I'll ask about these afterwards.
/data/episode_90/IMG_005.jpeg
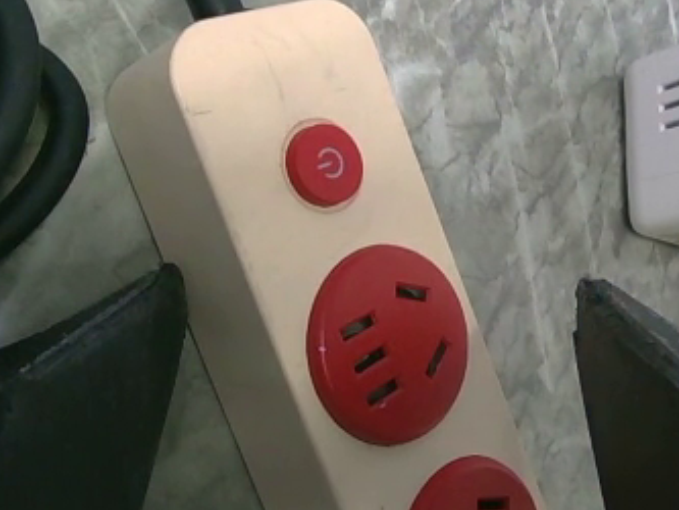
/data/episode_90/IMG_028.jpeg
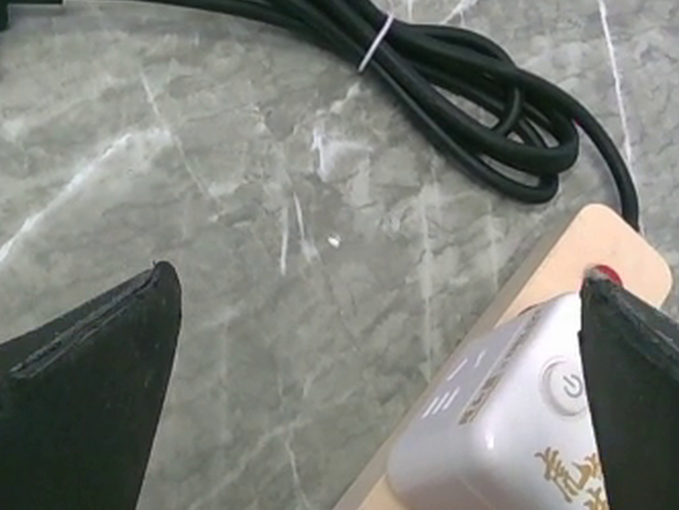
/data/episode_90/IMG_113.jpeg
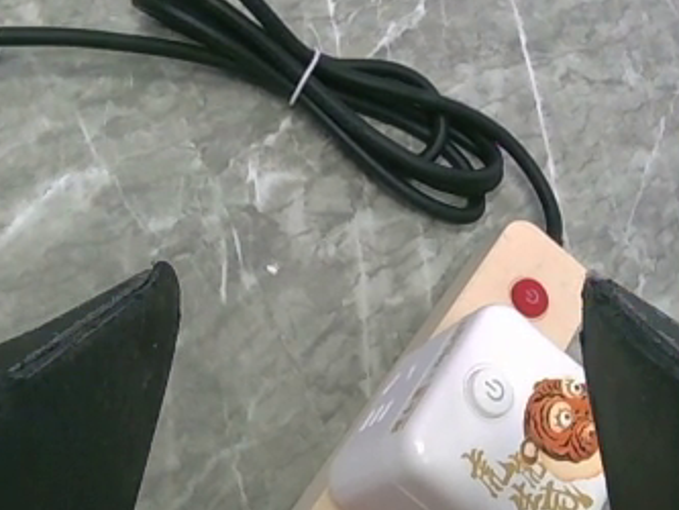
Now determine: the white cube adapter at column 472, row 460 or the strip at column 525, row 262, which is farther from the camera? The strip
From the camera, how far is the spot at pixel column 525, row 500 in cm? 19.8 cm
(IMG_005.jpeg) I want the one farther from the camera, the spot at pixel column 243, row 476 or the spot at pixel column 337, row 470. The spot at pixel column 243, row 476
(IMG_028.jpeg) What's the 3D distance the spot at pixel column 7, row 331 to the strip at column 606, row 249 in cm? 20.1 cm
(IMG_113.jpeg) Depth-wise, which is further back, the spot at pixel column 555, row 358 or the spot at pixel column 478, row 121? The spot at pixel column 478, row 121
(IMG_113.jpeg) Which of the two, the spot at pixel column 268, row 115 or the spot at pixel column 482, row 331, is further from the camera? The spot at pixel column 268, row 115
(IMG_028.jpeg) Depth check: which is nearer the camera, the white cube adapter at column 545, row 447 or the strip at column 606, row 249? The white cube adapter
